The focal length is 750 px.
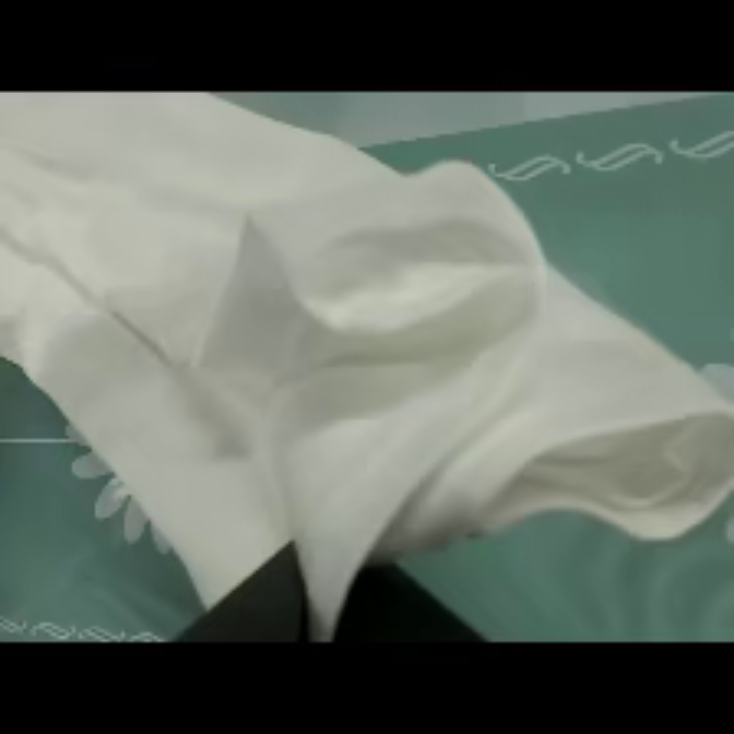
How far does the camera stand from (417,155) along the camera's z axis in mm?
341

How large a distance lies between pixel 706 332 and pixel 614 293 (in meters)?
0.039

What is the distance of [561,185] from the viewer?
0.322 meters

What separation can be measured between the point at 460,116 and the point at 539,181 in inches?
1.80

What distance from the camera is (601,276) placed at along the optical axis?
1.052 feet

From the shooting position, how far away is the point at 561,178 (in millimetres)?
321

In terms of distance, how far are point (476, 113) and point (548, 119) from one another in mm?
31

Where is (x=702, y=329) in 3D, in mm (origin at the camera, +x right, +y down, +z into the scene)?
(158, -32, 309)

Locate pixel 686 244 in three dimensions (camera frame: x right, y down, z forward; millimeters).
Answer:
(150, -67, 308)

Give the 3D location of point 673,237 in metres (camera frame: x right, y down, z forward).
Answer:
(0.146, -0.070, 0.310)

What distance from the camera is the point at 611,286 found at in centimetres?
31.9

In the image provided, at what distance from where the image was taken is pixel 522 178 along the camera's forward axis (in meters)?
0.327

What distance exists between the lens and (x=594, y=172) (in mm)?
316

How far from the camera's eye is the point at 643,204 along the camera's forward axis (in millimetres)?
312

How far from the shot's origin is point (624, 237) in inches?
12.43
